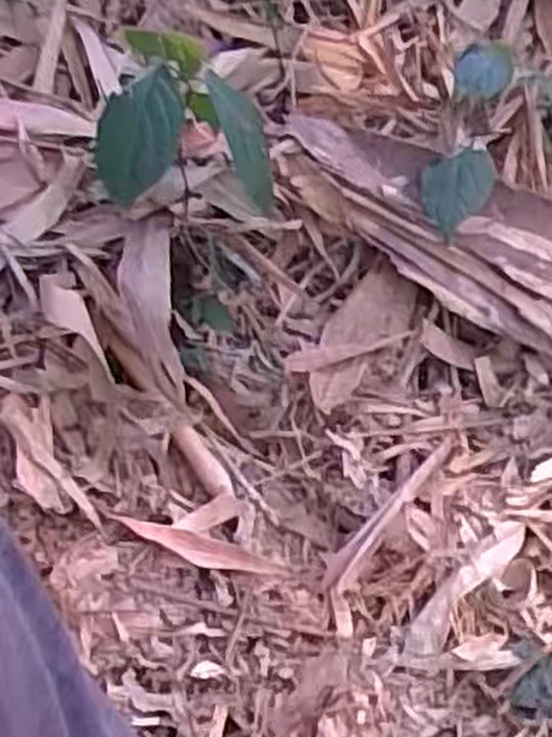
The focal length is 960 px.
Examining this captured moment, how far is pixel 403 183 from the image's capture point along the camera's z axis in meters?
0.86

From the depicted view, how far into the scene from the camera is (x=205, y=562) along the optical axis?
2.494ft

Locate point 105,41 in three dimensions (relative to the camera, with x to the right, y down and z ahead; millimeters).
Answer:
(-158, -305, 930)

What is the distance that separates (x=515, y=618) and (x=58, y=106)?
594 millimetres

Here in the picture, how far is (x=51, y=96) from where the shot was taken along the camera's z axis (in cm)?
87.6

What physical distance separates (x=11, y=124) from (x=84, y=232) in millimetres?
130

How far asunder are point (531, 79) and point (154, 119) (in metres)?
0.49

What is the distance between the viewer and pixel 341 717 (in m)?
0.73

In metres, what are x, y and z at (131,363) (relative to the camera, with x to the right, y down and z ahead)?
(-0.116, -0.003, 0.783)

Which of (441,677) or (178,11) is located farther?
(178,11)

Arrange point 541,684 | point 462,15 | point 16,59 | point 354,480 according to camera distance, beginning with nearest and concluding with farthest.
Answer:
point 541,684 → point 354,480 → point 16,59 → point 462,15

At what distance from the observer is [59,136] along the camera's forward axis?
0.83 metres

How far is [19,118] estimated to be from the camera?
841 mm

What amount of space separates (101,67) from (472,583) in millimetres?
581

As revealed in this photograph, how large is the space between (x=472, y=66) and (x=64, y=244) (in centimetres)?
37.4

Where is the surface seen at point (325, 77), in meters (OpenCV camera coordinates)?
(0.051, -0.290, 0.974)

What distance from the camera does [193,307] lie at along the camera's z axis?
0.80 meters

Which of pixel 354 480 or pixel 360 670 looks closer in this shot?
pixel 360 670

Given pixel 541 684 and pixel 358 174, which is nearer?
pixel 541 684

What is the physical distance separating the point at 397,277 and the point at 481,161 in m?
0.13

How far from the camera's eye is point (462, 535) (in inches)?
31.40

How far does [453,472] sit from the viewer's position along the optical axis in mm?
847

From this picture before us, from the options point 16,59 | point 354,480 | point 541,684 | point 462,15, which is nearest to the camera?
point 541,684
